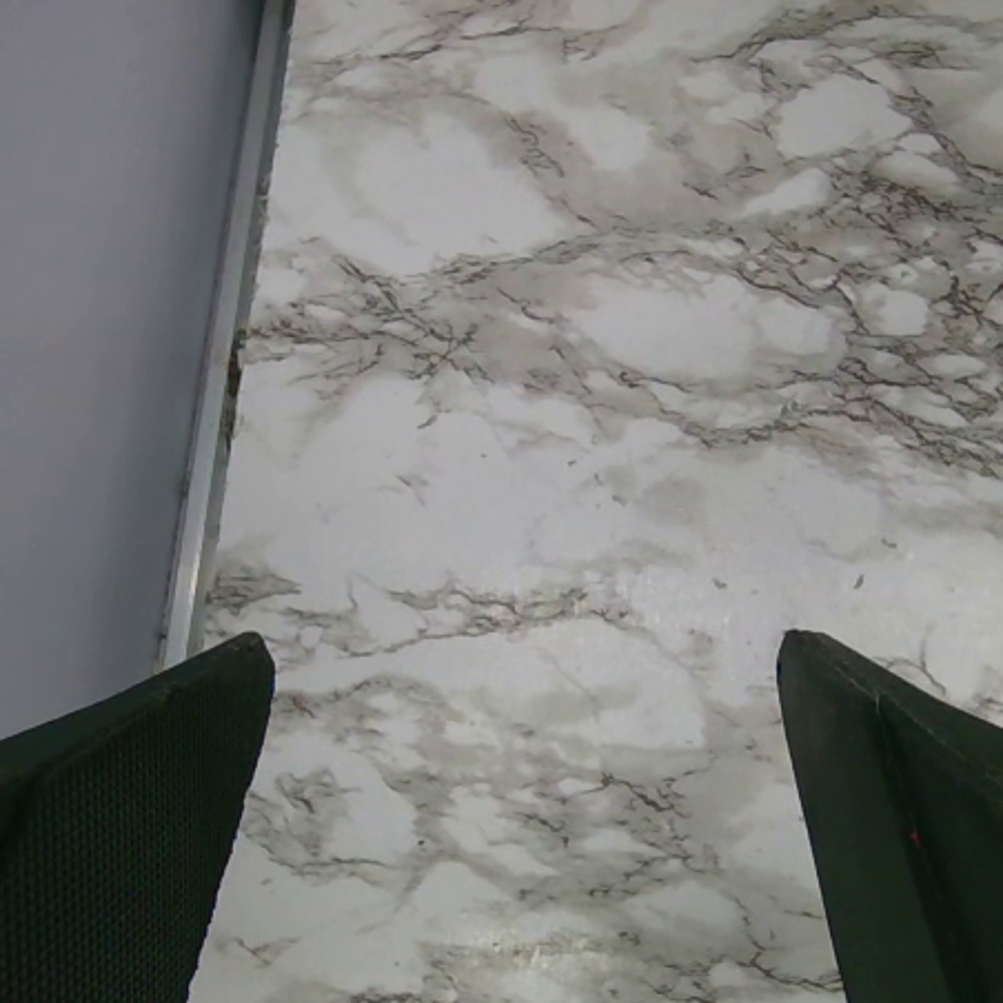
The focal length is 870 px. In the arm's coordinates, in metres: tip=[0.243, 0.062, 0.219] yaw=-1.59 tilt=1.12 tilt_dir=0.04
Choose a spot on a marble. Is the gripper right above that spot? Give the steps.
Marble: pixel (689, 331)
Spot straight below the gripper: (603, 711)
Error right in the image ≈ 0.039 m
Error up in the image ≈ 0.161 m
Image right, in the arm's axes = (cos(yaw), sin(yaw)) = (cos(-1.59), sin(-1.59)) = (-0.019, -1.000)
Image up, in the arm's axes = (-sin(yaw), cos(yaw)) = (1.000, -0.019)
Move = error right × image right + error up × image up = 0.039 × (-0.019, -1.000) + 0.161 × (1.000, -0.019) = (0.160, -0.042) m
Target = tip + move = (0.243, 0.062) + (0.160, -0.042) = (0.403, 0.020) m
Length of the move = √(0.160² + (-0.042)²) = 0.165 m
Lined up (within 0.02 m)? 0.165 ≥ 0.02, so no
